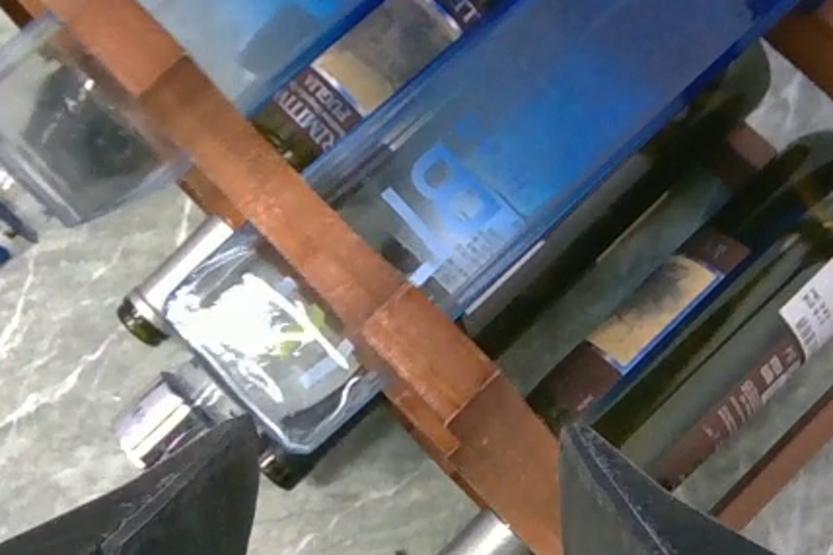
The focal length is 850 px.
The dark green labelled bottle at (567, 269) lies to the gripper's right.
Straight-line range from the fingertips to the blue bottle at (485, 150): 121 mm.
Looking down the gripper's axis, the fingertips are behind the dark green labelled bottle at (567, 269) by 187 mm.
